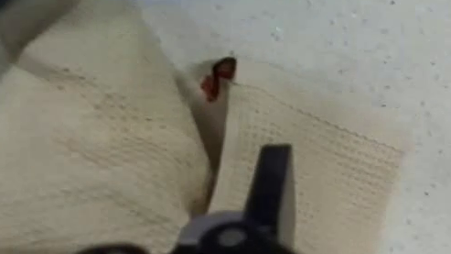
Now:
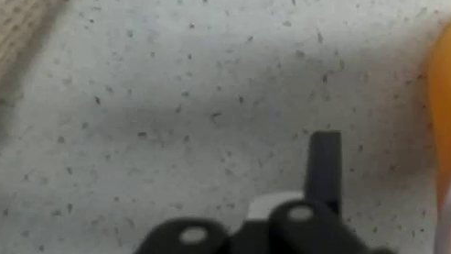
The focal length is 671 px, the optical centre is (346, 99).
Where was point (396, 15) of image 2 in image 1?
out of view
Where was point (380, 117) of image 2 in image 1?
out of view
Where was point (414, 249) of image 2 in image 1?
out of view
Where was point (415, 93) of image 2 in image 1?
out of view
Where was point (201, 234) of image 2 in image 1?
on the gripper
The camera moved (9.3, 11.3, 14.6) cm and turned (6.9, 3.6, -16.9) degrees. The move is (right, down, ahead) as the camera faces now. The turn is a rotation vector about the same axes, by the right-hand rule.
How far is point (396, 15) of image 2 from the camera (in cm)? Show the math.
In image 1: out of view, so can't triangulate
Estimated depth: about 25.1 cm
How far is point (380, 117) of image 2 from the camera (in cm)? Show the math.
In image 1: out of view, so can't triangulate
Estimated depth: about 26.5 cm
